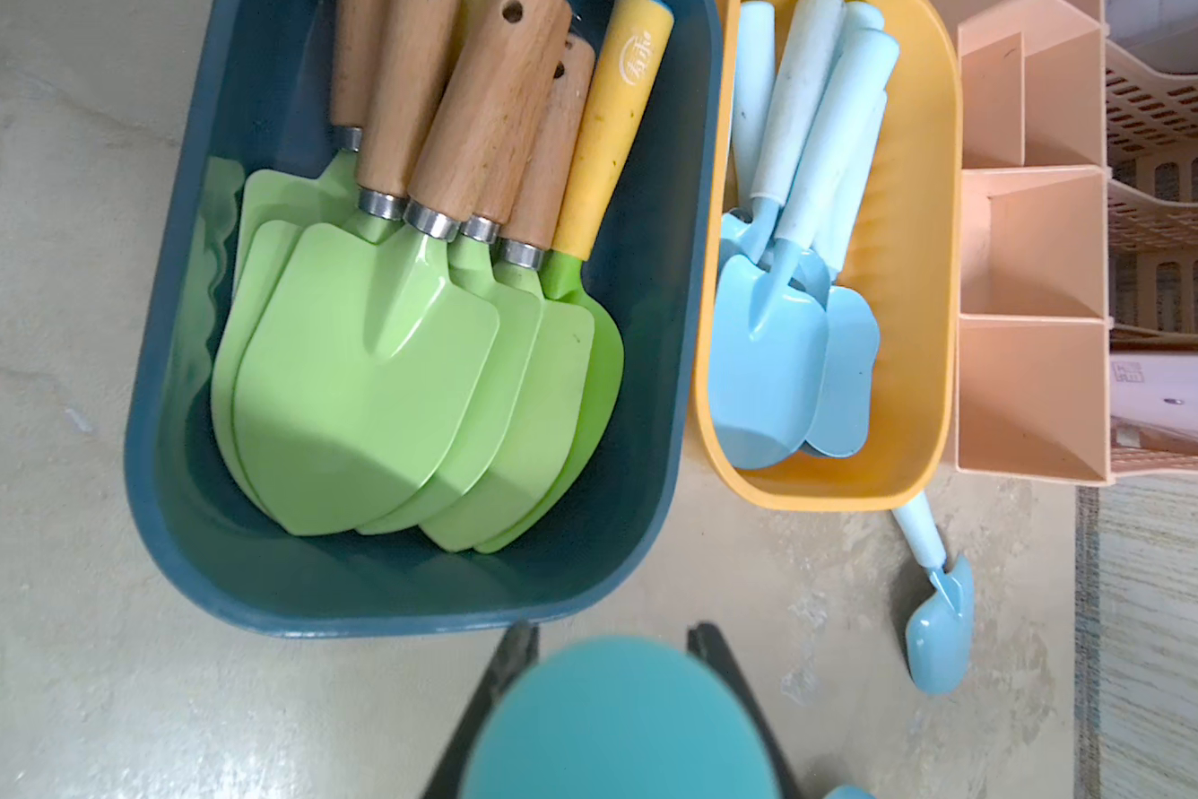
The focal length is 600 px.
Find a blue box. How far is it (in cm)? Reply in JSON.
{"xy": [159, 347], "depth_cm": 14.7}
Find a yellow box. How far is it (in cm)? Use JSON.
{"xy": [919, 160], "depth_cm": 32.9}
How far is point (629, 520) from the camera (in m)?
0.22
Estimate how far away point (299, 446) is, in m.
0.20
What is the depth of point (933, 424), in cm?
31.3
